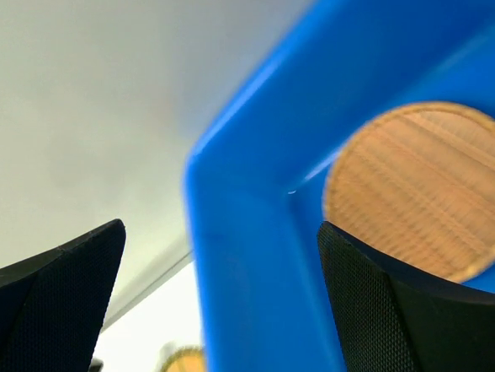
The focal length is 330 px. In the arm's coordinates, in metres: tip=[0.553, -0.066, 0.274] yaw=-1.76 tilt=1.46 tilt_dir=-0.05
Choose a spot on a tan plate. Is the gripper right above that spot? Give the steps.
Tan plate: at (415, 187)
Going straight down, the gripper lands at: (437, 294)
Error right in the picture ≈ 0.010 m (as if seen from straight overhead; perspective puts the point's pixel left of the landing spot)
Error up in the picture ≈ 0.096 m
Picture right, in the arm's axes = (cos(yaw), sin(yaw)) = (cos(-1.76), sin(-1.76)) = (-0.188, -0.982)
Picture up, in the arm's axes = (-sin(yaw), cos(yaw)) = (0.982, -0.188)
Move = error right × picture right + error up × picture up = 0.010 × (-0.188, -0.982) + 0.096 × (0.982, -0.188) = (0.092, -0.028) m
Goal = tip + move = (0.553, -0.066) + (0.092, -0.028) = (0.645, -0.094) m
Length of the move = √(0.092² + (-0.028)²) = 0.096 m
Lined up (within 0.02 m)? 0.096 ≥ 0.02, so no
